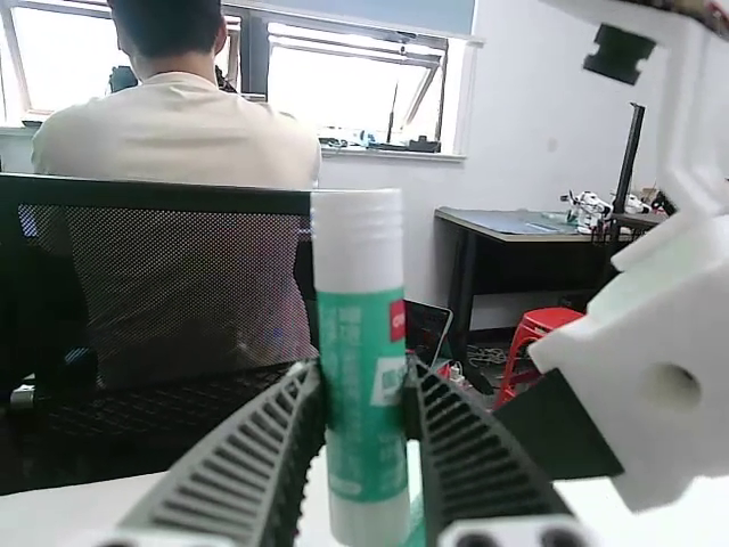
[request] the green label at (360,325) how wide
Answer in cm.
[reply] 1.6cm
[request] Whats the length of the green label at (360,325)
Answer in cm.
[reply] 4.9cm
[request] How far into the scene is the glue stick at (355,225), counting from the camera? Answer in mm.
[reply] 108mm
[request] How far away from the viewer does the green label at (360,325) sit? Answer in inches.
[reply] 4.4in
